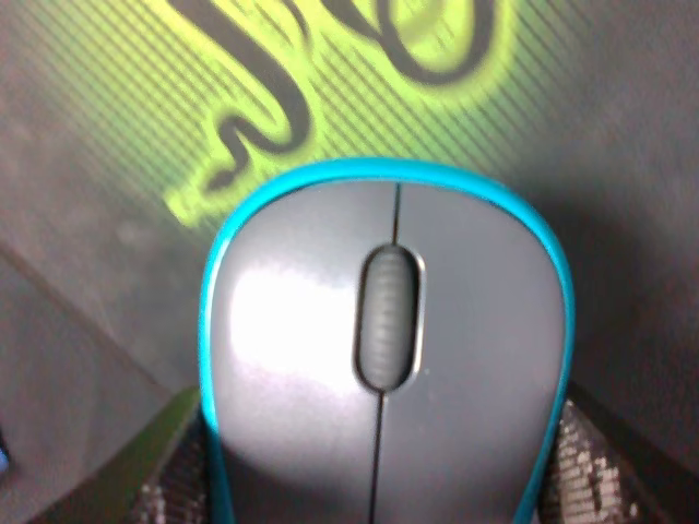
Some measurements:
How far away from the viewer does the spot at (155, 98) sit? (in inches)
Estimated at 7 inches.
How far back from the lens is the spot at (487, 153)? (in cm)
The spot at (487, 153) sits about 18 centimetres away.
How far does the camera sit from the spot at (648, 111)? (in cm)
Close to 17 centimetres.
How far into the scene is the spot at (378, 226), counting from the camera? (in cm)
Looks like 9 centimetres.
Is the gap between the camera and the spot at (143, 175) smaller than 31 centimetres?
Yes
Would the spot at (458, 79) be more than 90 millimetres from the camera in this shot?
Yes
